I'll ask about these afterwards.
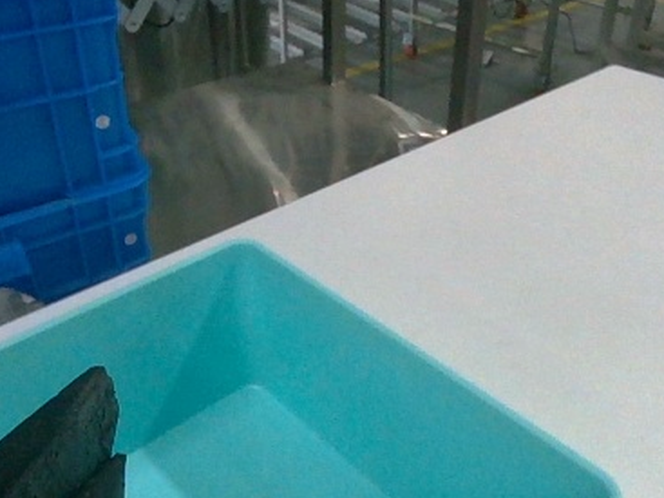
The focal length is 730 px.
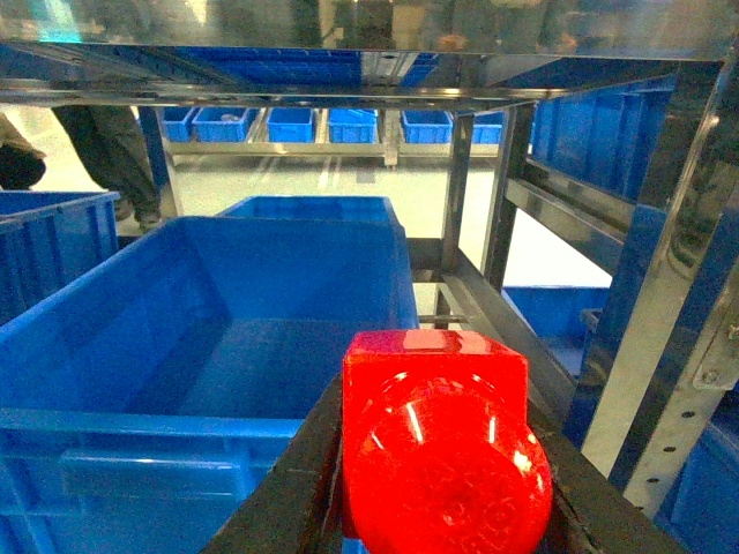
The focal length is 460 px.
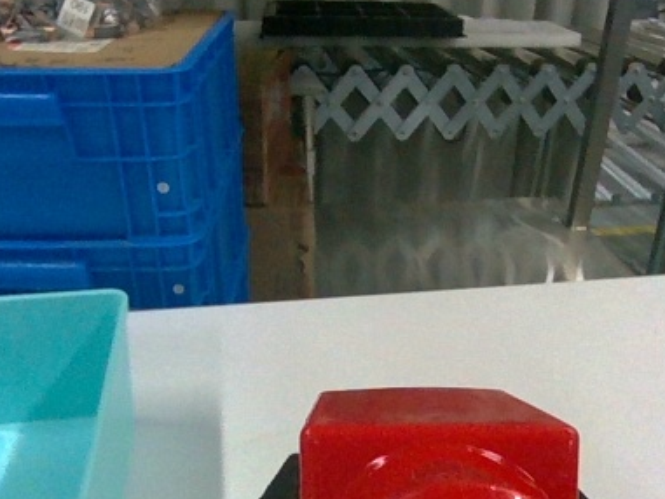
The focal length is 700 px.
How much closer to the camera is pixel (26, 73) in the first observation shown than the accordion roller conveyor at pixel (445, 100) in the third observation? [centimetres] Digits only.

115.9

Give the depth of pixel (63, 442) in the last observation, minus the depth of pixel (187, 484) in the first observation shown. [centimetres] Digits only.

8.7

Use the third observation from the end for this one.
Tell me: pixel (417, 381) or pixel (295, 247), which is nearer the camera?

pixel (417, 381)

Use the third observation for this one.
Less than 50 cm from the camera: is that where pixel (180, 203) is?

No.

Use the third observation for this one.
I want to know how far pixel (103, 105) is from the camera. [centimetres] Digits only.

63.0

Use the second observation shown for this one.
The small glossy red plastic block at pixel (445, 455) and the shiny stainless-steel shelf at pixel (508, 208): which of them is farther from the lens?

shiny stainless-steel shelf

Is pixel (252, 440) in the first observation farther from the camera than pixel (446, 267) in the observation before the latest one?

No.

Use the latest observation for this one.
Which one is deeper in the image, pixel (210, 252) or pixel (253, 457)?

pixel (210, 252)

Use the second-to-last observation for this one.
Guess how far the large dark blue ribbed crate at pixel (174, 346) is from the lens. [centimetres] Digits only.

63.7

